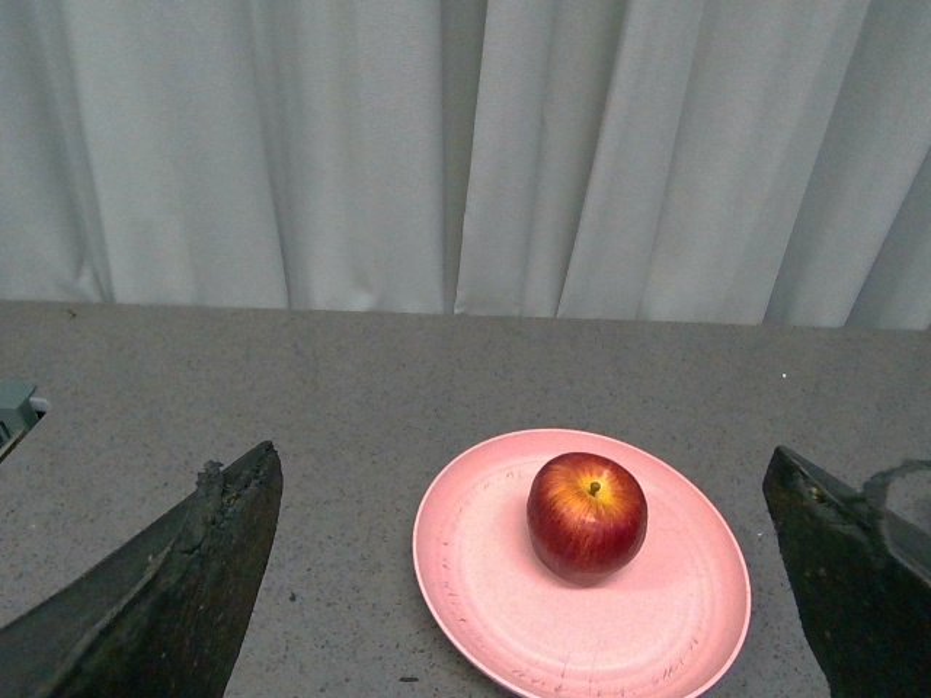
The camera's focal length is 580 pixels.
[request] How far am I from the apple, measured at the fingertips?
[reply] About 28.0 cm
[request] Determine if the end effector, advanced 40 cm along its pointing direction, would still be short of the plate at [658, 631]. Return a boolean.
[reply] False
[request] How far left or right of the fingertips is the plate?
[reply] Right by 11.3 cm
